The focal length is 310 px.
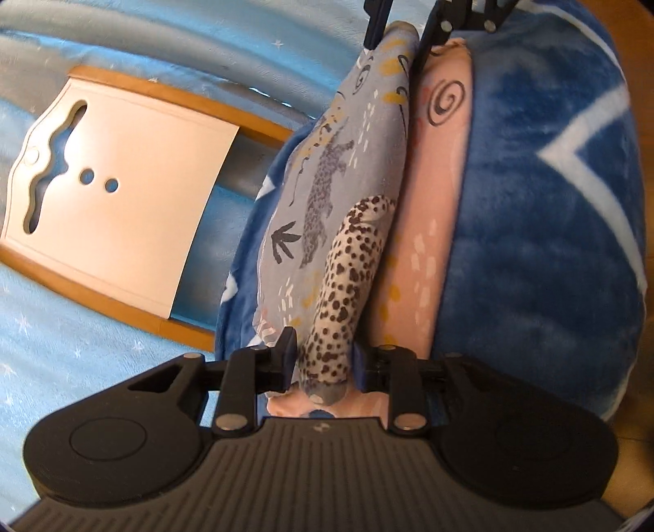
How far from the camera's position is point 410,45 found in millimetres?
168

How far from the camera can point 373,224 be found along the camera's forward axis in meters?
0.137

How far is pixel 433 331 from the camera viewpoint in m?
0.120

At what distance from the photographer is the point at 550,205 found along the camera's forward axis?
9.3 cm

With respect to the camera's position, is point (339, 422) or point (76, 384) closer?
point (339, 422)

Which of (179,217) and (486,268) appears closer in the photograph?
(486,268)

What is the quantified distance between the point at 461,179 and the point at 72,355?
44.1 centimetres

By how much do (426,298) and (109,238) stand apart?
1.319 feet

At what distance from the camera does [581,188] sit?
0.083m

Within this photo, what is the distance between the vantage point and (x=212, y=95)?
1.265ft

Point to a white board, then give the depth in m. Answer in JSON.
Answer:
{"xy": [119, 205], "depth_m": 0.346}

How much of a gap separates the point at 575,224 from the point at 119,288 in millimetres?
453

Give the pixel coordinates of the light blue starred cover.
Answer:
[61, 340]

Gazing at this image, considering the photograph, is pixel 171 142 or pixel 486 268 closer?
pixel 486 268

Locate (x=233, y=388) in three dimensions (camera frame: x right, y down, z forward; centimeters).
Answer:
(-2.4, 3.4, 7.4)

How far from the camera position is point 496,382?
0.072 meters

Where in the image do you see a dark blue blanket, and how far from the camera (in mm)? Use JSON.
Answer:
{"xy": [544, 246], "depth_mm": 93}

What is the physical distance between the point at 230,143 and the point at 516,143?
0.370 meters

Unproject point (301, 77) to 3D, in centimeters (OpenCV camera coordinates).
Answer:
(-3.5, -27.0, 39.4)

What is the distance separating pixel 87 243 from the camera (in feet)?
1.077
